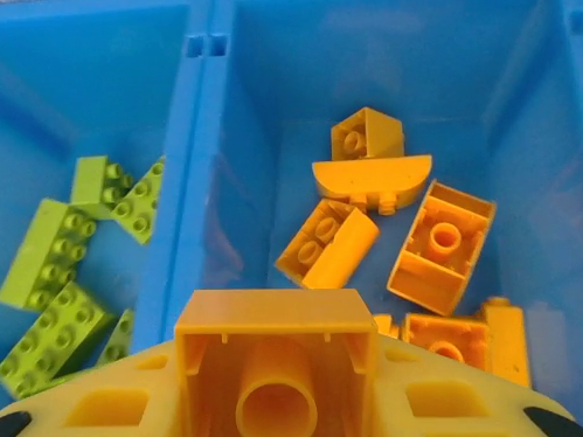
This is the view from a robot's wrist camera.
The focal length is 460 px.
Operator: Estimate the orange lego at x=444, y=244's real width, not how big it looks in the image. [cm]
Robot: ~3.3 centimetres.
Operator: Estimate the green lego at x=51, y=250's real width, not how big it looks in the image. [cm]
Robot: ~3.5 centimetres.
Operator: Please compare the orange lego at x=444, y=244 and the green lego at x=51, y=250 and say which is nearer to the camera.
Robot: The orange lego.
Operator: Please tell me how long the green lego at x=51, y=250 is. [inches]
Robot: ~2.4 inches.
